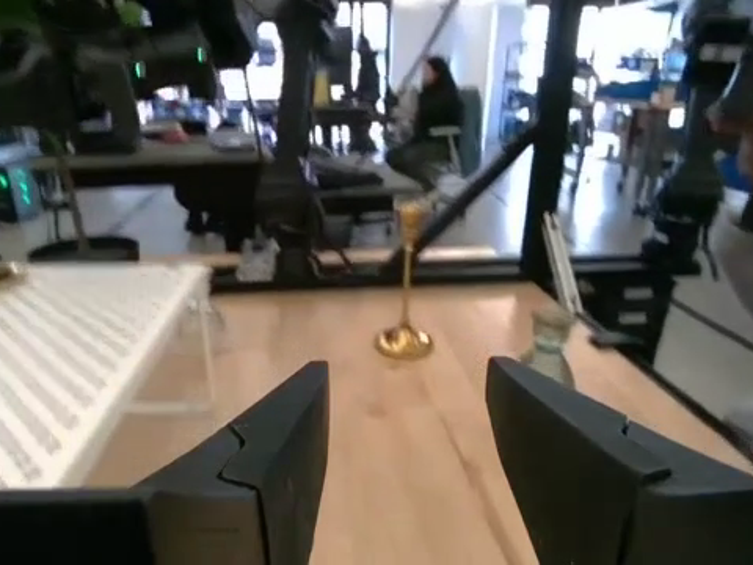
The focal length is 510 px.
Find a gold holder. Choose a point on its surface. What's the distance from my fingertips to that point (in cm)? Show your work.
Where the fingertips would meet: at (404, 376), depth: about 11.0 cm
Gold holder: at (403, 342), depth: about 56.9 cm
Ahead = object depth - fingertip depth = 56.9 - 11.0 = 45.9 cm
Right of the fingertips: about 4.2 cm
Down from the fingertips: about 4.2 cm
Total distance = sqrt(ahead^2 + right^2 + down^2) = sqrt(45.9^2 + 4.2^2 + 4.2^2) = 46.3 cm
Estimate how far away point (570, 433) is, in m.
0.071
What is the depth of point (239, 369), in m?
0.531
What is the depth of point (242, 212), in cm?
107.1
